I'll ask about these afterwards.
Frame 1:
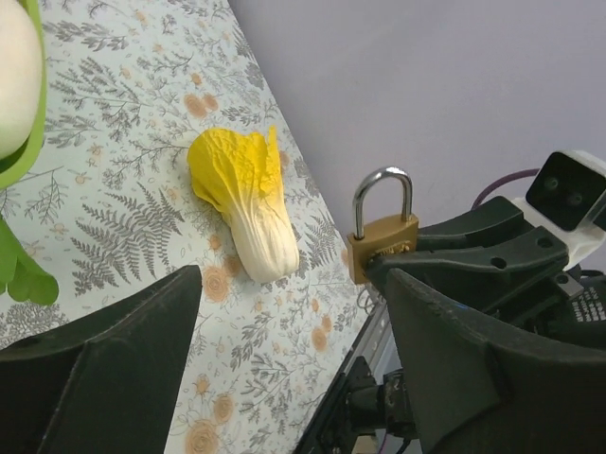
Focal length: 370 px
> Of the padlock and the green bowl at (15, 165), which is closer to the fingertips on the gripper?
the padlock
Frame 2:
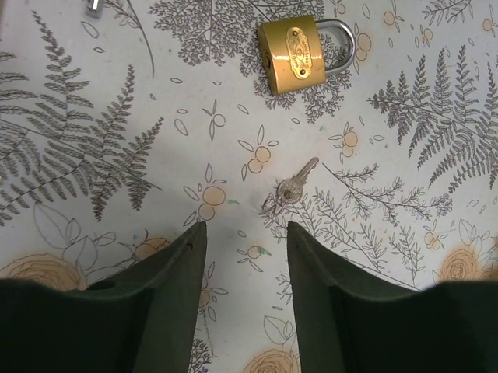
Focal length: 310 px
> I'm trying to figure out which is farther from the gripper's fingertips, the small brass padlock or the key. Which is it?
the small brass padlock
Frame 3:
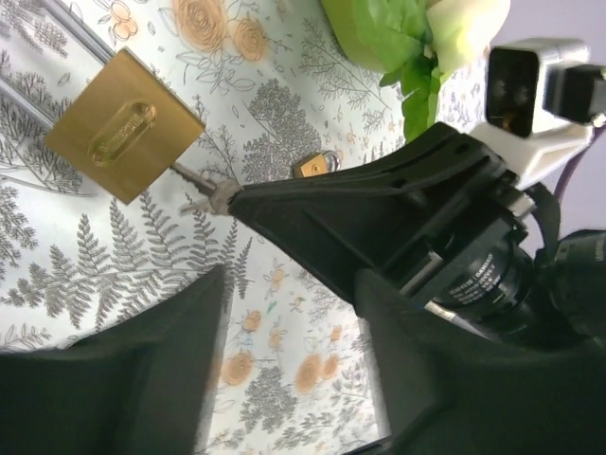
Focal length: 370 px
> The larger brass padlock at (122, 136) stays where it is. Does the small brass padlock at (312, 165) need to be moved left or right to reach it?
left
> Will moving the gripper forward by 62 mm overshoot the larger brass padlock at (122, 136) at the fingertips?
yep
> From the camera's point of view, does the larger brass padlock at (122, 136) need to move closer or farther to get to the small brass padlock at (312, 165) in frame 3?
farther
